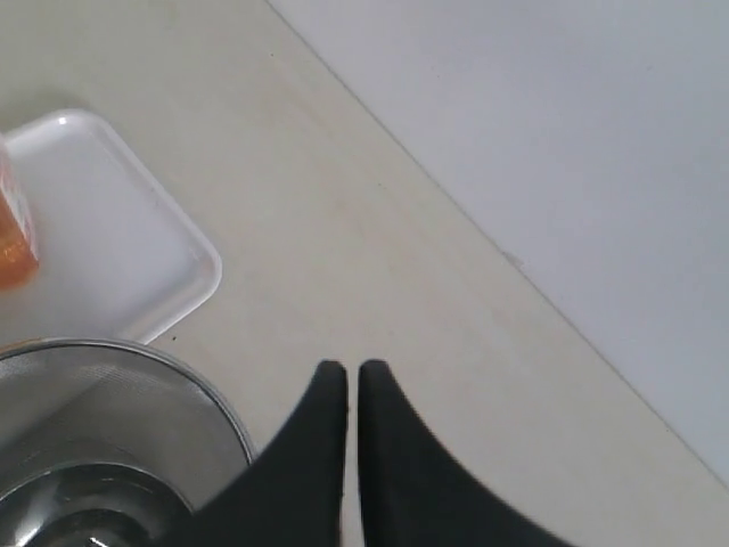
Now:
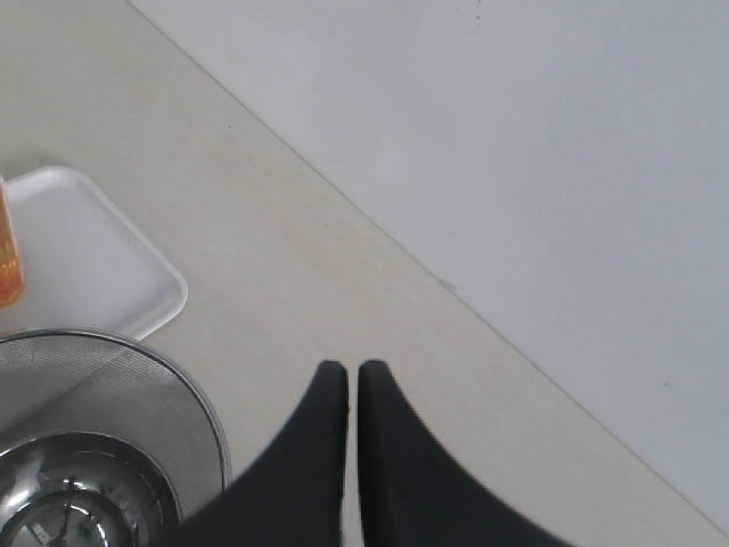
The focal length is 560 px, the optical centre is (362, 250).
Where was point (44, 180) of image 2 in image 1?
[58, 129]
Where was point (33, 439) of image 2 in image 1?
[47, 472]
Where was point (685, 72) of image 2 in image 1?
out of view
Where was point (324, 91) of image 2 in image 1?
[384, 24]
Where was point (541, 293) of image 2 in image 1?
[626, 288]
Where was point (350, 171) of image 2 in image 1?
[409, 121]
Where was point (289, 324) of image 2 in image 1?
[332, 307]
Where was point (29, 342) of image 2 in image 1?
[39, 353]
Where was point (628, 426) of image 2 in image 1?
[701, 434]
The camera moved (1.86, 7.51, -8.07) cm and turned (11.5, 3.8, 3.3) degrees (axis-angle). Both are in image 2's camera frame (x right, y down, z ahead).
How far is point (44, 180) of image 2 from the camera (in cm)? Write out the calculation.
Match in image 1: (58, 129)
Lens distortion: small
Without the rotation = (58, 129) rotated by (-11.5, -3.8, -3.3) degrees = (11, 260)
Shift in y = 260 - 180 = 80 px
Pixels from centre = 260 - 250 = 10 px
Depth = (focal length × move down - pixels from centre × move ahead) / shift = (560 × 7.51 - 10 × (-8.07)) / 80 = (4205.6 - (-80.7)) / 80 = 4286.3 / 80 = 53.6 cm
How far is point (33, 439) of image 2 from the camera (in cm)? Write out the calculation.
Match in image 1: (47, 472)
Lens distortion: small
Without the rotation = (47, 472) rotated by (-11.5, -3.8, -3.3) degrees = (-26, 652)
Shift in y = 652 - 439 = 213 px
Pixels from centre = 652 - 250 = 402 px
Depth = (focal length × move down - pixels from centre × move ahead) / shift = (560 × 7.51 - 402 × (-8.07)) / 213 = (4205.6 - (-3244.14)) / 213 = 7449.74 / 213 = 35.0 cm
